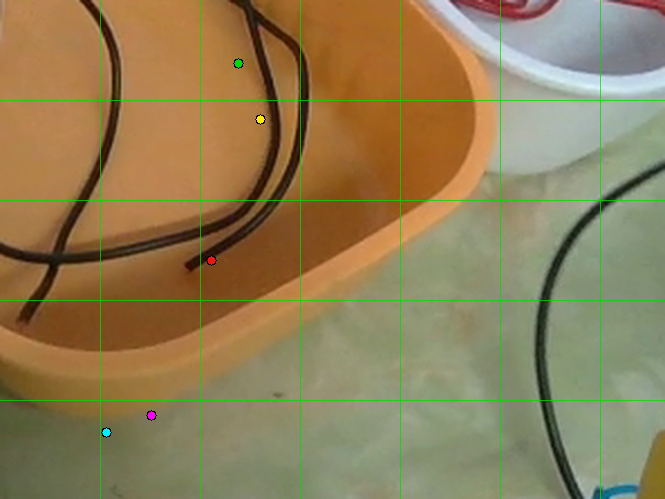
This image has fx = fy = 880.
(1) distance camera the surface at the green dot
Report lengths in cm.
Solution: The camera depth at the surface at the green dot is 31.2cm.
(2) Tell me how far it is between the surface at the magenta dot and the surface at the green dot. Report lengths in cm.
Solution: Going straight from the surface at the magenta dot to the surface at the green dot covers 13.1cm.
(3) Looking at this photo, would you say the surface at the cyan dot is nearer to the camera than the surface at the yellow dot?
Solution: yes
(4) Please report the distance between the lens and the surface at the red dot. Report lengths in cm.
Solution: Measured from the camera, the surface at the red dot is 27.1cm away.
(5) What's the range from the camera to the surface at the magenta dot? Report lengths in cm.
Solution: The surface at the magenta dot has a depth from the camera of 24.8cm.
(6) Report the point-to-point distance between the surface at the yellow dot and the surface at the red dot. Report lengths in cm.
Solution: The segment joining the surface at the yellow dot and the surface at the red dot has a length of 5.8cm.
